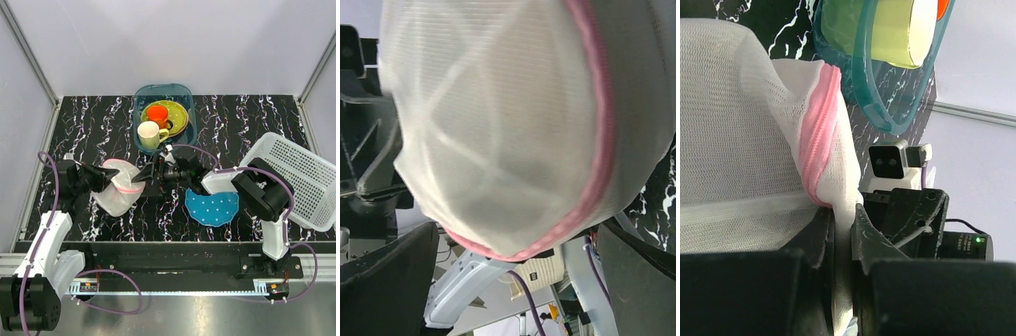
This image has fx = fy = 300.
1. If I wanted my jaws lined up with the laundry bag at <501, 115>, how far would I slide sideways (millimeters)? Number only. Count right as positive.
-4
